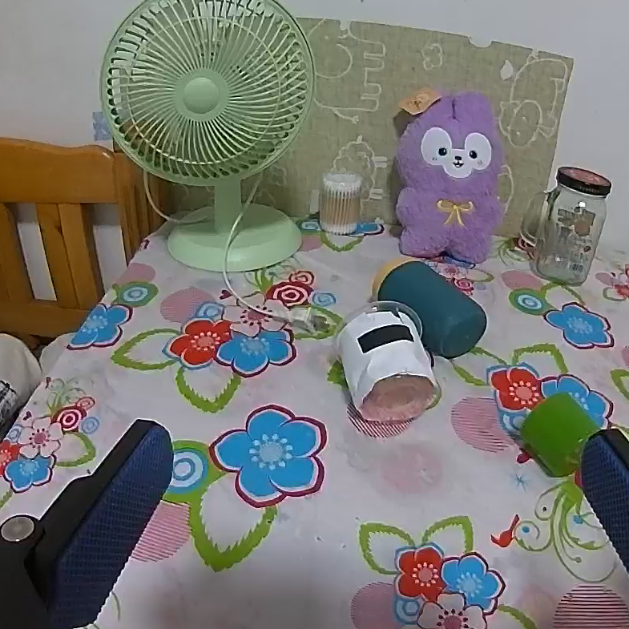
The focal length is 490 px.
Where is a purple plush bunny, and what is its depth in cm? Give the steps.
Location: (453, 186)
Endpoints: (449, 94), (449, 259)
Size in pixels = 259 - 94 = 165 px
True size ≈ 21.7 cm
Distance = focal length · true size / size in pixels = 490 · 21.7 / 165 = 64.4 cm
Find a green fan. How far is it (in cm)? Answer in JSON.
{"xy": [209, 108], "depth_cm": 42.0}
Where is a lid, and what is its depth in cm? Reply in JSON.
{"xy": [584, 181], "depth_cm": 55.0}
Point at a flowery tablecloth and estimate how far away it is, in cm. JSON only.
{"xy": [287, 534], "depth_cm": 28.1}
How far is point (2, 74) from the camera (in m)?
0.557
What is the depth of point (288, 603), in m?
0.239
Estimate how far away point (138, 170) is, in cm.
61.3
